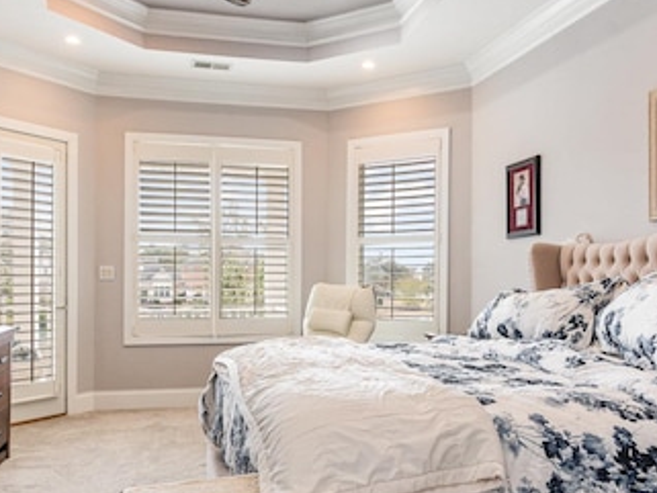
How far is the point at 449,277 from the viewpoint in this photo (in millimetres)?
4949

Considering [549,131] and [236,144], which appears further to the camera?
[236,144]

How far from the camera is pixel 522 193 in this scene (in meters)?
4.22

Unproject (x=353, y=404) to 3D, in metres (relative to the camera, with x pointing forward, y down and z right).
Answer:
(1.52, 0.41, 0.06)

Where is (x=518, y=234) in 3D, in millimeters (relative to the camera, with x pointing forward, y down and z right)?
(4272, -77, 1340)

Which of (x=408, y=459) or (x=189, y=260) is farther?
(x=189, y=260)

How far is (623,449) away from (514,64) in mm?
3406

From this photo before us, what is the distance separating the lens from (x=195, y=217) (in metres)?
5.37

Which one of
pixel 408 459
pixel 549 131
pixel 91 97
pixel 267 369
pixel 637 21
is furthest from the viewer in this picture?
pixel 91 97

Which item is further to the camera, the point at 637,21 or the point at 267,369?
the point at 637,21

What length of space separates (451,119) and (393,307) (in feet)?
5.33

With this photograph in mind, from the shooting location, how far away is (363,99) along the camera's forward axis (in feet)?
17.8

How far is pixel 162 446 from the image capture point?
156 inches

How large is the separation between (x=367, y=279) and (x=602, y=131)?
237 centimetres

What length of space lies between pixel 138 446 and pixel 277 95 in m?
3.20

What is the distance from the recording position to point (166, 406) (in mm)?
5167

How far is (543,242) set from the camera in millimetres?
3975

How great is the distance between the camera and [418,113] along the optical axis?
5.19 metres

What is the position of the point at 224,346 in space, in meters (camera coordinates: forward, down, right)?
(5.35, 0.90, -0.93)

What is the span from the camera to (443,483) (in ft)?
4.55

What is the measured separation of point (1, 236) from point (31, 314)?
2.07 ft

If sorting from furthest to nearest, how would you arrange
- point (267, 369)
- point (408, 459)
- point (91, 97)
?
point (91, 97), point (267, 369), point (408, 459)

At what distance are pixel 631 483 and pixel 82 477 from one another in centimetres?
292
